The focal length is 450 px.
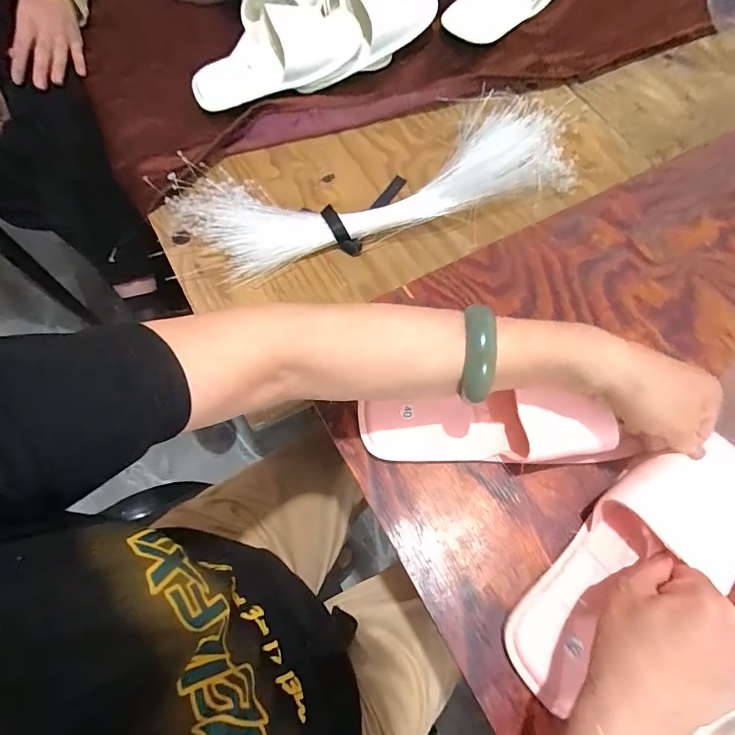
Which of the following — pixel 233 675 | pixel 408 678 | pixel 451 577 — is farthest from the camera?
pixel 408 678

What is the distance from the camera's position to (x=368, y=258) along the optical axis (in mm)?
532

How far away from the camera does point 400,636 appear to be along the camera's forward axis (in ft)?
1.444

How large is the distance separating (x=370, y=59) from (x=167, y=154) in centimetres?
30.1

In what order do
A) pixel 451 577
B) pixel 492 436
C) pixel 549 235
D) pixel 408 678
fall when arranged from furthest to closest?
1. pixel 549 235
2. pixel 408 678
3. pixel 492 436
4. pixel 451 577

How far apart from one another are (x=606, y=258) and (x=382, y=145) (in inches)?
12.85

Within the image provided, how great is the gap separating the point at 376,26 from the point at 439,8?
111 mm

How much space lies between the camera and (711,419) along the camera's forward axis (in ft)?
0.955

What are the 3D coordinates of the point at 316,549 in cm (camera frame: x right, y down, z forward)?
(-5.8, 21.9, 52.8)

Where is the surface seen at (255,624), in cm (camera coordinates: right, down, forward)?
(-7.5, 17.6, 29.9)

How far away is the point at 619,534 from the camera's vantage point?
0.316m

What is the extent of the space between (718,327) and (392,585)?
0.414m

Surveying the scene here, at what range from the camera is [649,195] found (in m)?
0.477

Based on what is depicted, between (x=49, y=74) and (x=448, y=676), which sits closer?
(x=448, y=676)

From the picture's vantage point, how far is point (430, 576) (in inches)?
12.66

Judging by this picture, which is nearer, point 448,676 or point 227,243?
point 448,676

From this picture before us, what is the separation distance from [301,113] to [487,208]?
269 millimetres

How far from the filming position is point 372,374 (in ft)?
0.946

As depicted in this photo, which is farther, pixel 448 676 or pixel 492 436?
pixel 448 676

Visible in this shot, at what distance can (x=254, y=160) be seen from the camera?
1.957 feet

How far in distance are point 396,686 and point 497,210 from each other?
1.693 ft

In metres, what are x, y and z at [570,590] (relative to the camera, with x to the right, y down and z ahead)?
(0.143, 0.157, 0.299)

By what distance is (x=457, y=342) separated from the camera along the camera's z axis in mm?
280
